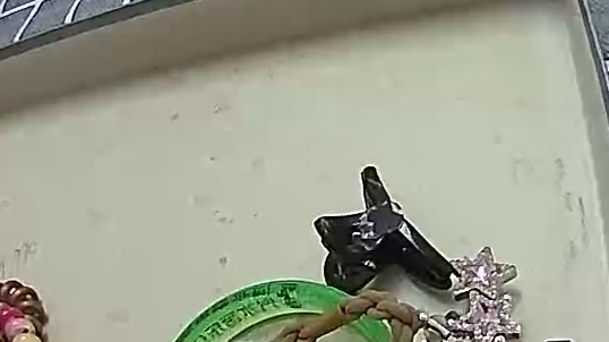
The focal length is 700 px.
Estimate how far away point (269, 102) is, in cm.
24.3
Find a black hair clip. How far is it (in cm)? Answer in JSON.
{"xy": [378, 238], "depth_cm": 17.9}
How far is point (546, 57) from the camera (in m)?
0.222
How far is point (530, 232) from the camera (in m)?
0.189
